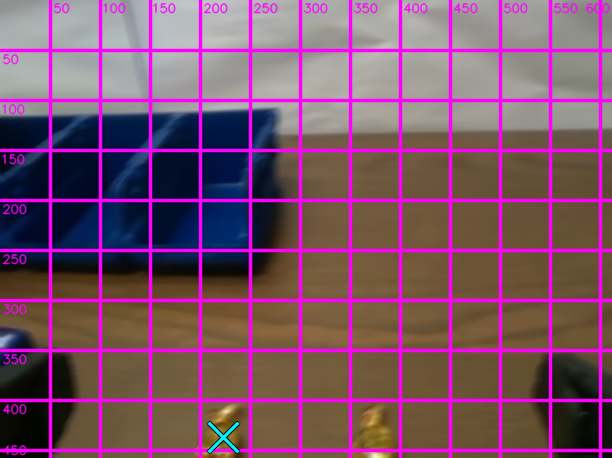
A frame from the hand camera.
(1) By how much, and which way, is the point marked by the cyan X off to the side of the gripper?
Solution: Left 0.05 meters
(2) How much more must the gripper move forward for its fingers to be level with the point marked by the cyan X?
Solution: About 0.10 meters
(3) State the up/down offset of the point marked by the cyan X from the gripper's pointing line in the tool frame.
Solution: Down 0.16 meters
